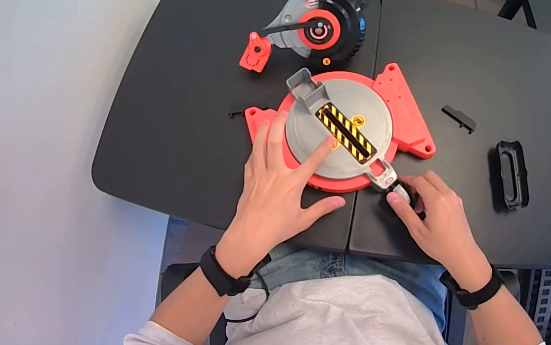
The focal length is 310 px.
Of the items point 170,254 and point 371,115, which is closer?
point 371,115

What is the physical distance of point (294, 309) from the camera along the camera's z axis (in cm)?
41.0

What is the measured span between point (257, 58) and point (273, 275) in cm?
34.4

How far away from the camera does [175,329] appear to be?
0.347 meters

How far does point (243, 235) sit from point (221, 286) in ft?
0.217

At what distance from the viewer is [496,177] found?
1.282ft

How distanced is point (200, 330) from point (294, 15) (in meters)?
0.454

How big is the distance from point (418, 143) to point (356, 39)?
18.3 cm

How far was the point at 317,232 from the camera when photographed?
0.450m

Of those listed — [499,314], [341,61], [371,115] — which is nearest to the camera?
[499,314]

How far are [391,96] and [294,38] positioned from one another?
0.172 metres

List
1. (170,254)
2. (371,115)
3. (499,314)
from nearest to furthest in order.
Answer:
(499,314)
(371,115)
(170,254)

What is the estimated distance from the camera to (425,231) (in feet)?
1.117

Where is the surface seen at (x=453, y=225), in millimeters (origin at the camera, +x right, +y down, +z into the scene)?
(210, 68, 325)

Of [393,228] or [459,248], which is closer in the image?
[459,248]

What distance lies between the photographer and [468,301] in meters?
0.317

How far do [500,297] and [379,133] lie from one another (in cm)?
27.8

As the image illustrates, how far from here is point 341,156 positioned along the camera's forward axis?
1.350 ft

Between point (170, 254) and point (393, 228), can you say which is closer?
point (393, 228)

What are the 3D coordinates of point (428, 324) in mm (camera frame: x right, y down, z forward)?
(216, 233, 383)

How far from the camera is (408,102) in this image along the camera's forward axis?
410 mm

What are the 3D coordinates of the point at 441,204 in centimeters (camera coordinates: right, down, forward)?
(19.5, 4.2, 33.1)

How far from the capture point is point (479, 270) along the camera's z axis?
0.304 metres
